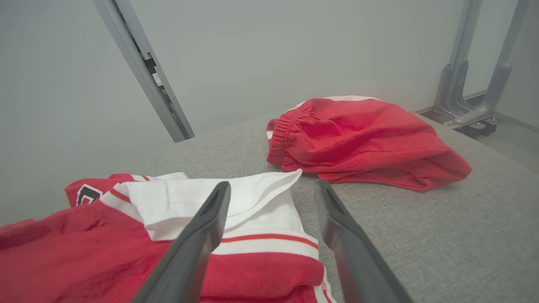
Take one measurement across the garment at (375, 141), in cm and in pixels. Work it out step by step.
True size ≈ 20.6 cm
Edge pixels: (266, 131), (453, 149)
Size in the image = √((453 - 266)² + (149 - 131)²) = 188 px
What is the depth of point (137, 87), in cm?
56.0
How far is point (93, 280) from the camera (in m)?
0.123
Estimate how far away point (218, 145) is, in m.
0.332
